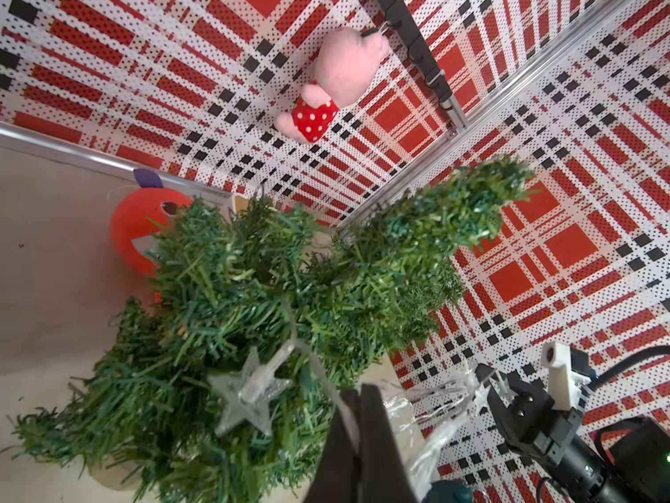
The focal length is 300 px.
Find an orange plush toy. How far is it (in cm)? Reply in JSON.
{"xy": [152, 204], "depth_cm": 37.3}
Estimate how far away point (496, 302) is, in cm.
70.9
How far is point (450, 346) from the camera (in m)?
0.75
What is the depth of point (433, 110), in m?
0.72
